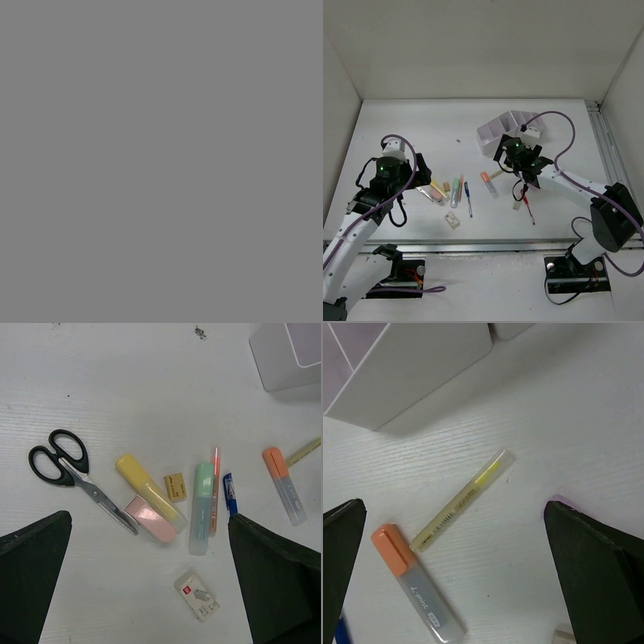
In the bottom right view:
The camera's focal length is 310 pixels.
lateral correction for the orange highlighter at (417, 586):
left
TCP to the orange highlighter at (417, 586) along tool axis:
1 cm
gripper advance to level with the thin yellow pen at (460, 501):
6 cm
